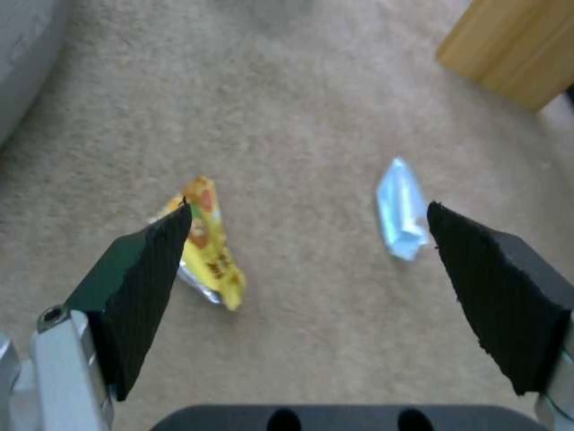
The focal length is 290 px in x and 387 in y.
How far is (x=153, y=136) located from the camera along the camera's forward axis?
33.3 cm

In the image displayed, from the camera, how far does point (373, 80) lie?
0.565 metres

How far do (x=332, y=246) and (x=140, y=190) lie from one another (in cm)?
23.4

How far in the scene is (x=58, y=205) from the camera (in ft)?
0.892

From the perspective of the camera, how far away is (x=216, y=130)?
0.371m

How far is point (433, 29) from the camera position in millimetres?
792

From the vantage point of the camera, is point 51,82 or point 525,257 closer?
point 525,257

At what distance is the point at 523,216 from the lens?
612mm

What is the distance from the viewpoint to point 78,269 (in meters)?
0.261

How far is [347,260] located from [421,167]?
24.1 cm

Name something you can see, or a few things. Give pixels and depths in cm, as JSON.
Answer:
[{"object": "crumpled paper", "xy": [402, 209], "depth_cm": 39.8}, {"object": "yellow wrapper", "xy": [206, 239], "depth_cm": 29.4}]

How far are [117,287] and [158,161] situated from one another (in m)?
0.279

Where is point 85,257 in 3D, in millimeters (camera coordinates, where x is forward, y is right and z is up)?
(267, -189, -29)

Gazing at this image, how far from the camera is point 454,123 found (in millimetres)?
646

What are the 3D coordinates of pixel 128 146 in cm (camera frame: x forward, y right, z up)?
(31.7, -17.6, 5.7)

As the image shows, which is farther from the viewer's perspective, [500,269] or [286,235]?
[286,235]

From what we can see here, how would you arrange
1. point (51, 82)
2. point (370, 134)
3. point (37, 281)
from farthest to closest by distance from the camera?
point (370, 134) > point (51, 82) > point (37, 281)

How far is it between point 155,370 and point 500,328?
269 mm
